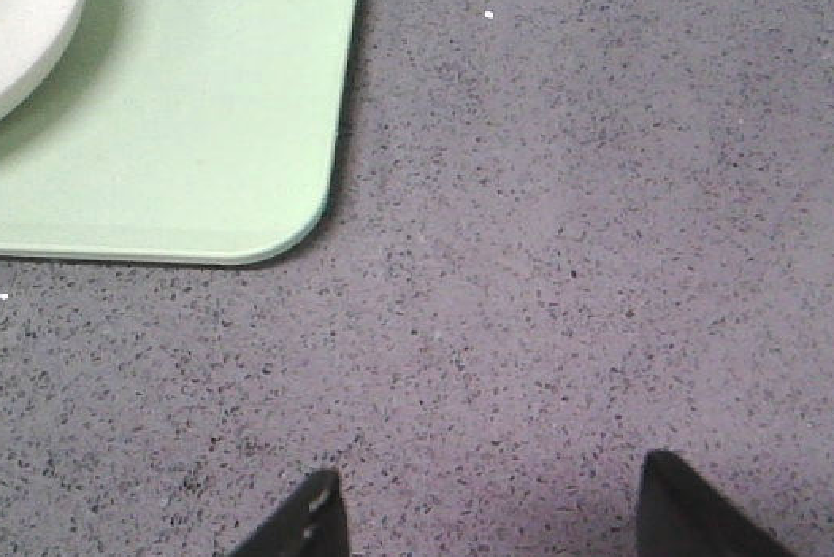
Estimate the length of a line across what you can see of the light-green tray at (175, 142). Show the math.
Actual span ≈ 13.6 cm
Opposite edges: (26, 103), (340, 103)
Span in the image = 340 - 26 = 314 px
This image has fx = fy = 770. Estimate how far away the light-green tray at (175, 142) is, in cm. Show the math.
Distance from the camera = focal length * actual span / span in the image = 770 * 13.6 / 314 = 33.4 cm
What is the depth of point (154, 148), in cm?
32.3
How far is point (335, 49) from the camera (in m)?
0.340
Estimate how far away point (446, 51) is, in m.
0.352
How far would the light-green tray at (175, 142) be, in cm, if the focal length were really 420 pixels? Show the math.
Distance from the camera = focal length * actual span / span in the image = 420 * 13.6 / 314 = 18.2 cm
